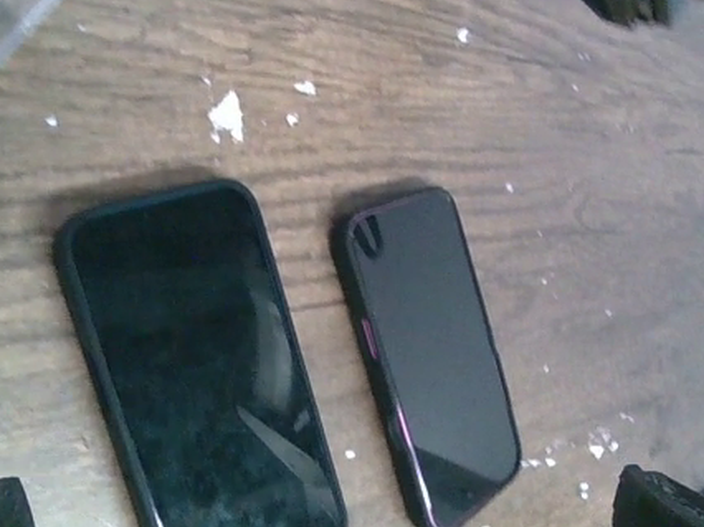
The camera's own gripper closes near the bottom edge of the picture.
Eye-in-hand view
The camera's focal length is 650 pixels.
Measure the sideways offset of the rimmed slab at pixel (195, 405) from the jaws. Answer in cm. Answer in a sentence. Lining my fingers up with the rimmed slab at pixel (195, 405) takes a sideways move of 4.2 cm left.
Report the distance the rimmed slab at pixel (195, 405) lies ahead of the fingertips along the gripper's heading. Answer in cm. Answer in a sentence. Ignoring sideways offset, the rimmed slab at pixel (195, 405) is ahead of the fingertips along the gripper's pointing direction by 11.0 cm.
